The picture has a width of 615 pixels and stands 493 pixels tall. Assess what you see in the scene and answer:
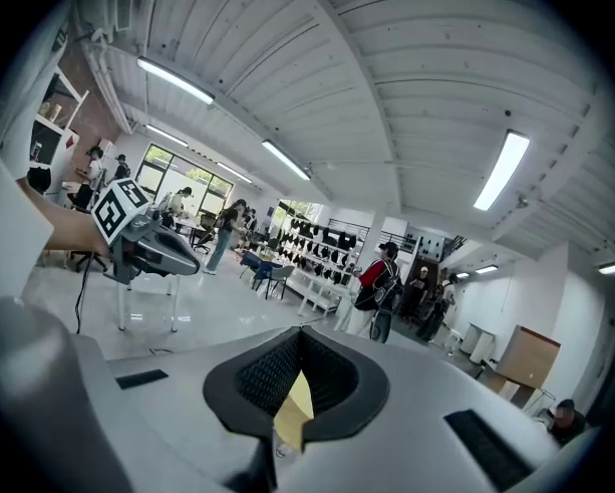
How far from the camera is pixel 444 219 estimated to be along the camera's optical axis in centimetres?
247.6

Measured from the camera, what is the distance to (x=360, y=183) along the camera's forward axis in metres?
2.993

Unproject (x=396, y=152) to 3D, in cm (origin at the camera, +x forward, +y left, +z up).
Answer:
(174.7, -123.0, 131.0)

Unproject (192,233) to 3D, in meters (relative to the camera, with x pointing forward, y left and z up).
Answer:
(3.007, 2.654, 0.319)

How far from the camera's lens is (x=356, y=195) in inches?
141.56

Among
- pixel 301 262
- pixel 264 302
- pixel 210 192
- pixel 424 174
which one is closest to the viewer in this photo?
pixel 424 174

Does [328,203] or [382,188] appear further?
[328,203]

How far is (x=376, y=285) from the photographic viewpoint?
1714 millimetres

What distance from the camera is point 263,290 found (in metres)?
3.115

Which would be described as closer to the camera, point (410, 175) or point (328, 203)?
point (410, 175)

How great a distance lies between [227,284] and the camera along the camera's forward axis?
2657 mm

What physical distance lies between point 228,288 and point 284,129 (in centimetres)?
292.5

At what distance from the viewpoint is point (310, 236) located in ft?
12.189

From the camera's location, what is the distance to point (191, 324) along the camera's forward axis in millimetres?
1271

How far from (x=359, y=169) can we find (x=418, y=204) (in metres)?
1.428

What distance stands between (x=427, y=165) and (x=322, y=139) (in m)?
1.603

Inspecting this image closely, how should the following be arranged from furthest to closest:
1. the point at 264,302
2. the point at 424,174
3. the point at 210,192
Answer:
the point at 210,192 → the point at 264,302 → the point at 424,174

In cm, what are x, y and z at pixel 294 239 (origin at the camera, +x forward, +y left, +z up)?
(391.2, 33.8, 18.2)

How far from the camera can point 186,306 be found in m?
1.493

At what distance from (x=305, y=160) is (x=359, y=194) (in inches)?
59.18

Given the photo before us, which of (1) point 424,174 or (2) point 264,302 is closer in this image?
(1) point 424,174

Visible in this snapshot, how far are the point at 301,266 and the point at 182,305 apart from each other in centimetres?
266.0

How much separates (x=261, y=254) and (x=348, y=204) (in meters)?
2.524
